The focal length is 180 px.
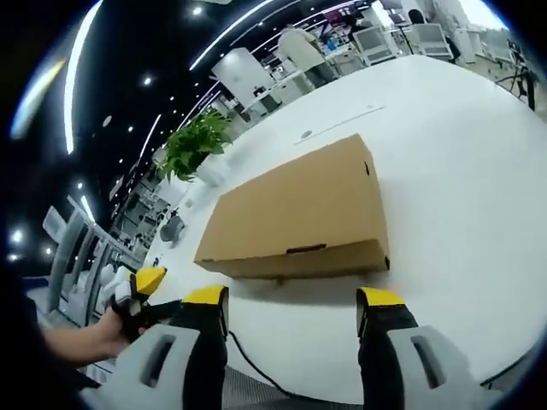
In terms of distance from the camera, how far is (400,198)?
0.703 ft

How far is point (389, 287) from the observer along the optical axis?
6.35 inches

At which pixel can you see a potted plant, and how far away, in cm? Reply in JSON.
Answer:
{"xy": [196, 145], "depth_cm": 62.5}

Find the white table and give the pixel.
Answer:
(461, 155)

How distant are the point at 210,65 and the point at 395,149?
5498 millimetres

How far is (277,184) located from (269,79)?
532.6 cm

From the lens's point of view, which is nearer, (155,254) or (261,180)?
(261,180)

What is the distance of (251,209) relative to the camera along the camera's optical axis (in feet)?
0.81

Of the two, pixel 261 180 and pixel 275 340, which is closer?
pixel 275 340

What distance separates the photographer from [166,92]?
2984 millimetres

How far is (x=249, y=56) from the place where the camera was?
360.4cm

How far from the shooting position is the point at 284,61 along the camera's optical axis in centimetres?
378.8

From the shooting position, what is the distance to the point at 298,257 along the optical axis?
0.534 ft

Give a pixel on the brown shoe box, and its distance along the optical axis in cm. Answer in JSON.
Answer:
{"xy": [300, 213], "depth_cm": 18.0}

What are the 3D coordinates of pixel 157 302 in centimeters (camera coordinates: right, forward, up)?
(-51.3, 49.8, -37.1)

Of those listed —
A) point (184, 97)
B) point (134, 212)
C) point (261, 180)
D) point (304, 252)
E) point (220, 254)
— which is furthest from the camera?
point (134, 212)

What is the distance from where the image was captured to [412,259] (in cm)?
16.1

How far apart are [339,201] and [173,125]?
6.98m

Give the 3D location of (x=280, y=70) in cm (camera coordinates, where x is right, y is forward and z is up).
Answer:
(-19.8, 404.7, 398.9)

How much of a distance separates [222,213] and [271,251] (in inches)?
6.75
